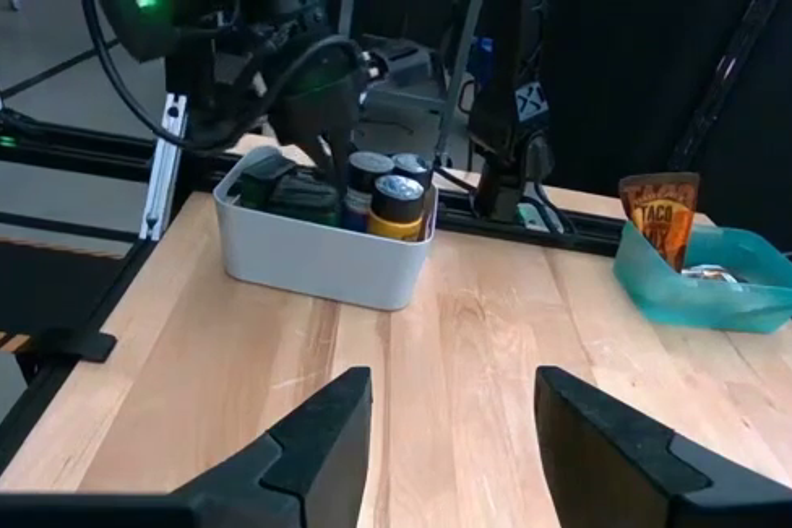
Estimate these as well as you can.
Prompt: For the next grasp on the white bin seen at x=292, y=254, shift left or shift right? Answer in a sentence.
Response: For alignment with the white bin seen at x=292, y=254, the direction of travel is left.

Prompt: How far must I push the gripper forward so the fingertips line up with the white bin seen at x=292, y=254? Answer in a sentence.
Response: Along the tool axis, the white bin seen at x=292, y=254 sits beyond the tool tip by 34.5 cm.

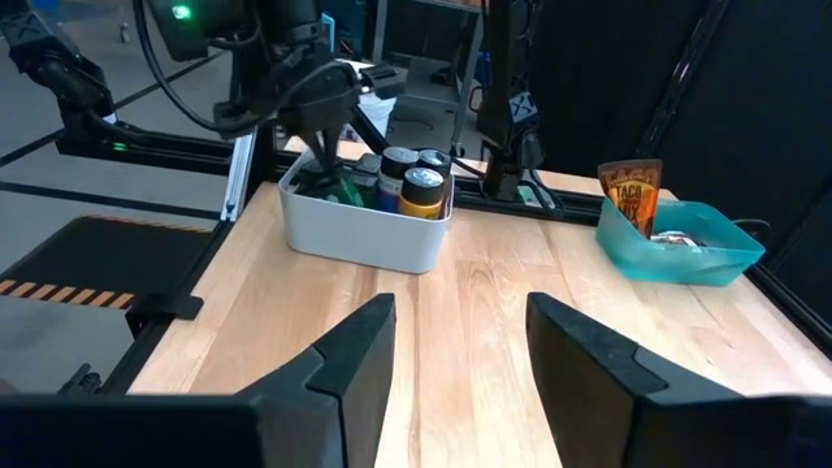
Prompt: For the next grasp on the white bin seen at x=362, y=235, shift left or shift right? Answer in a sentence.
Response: For alignment with the white bin seen at x=362, y=235, the direction of travel is left.

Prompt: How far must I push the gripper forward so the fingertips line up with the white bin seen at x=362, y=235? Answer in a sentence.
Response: Along the tool axis, the white bin seen at x=362, y=235 sits beyond the tool tip by 34.3 cm.

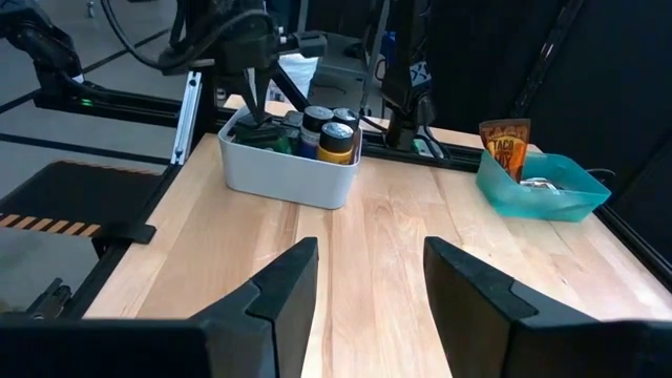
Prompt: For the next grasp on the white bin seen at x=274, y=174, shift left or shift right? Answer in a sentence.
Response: For alignment with the white bin seen at x=274, y=174, the direction of travel is left.

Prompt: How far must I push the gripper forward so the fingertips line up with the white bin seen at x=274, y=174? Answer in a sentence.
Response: Along the tool axis, the white bin seen at x=274, y=174 sits beyond the tool tip by 34.4 cm.

